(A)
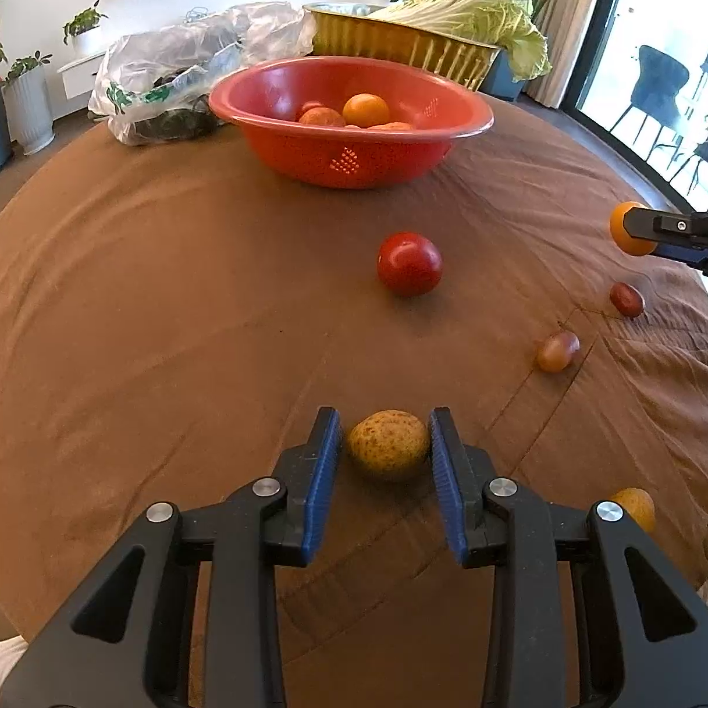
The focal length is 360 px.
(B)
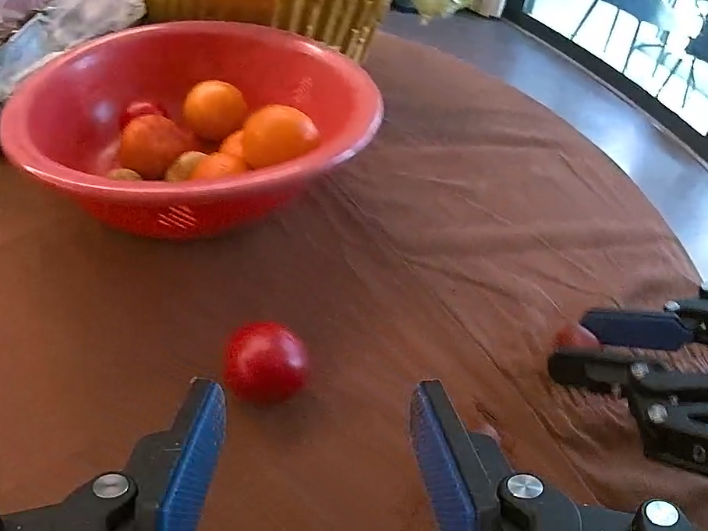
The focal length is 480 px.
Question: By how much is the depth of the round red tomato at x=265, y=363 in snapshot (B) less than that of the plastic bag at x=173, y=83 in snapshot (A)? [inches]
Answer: 1.1in

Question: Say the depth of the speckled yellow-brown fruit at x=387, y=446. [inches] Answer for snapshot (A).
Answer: 4.3in

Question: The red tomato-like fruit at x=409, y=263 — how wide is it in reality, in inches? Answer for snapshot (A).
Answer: 1.2in

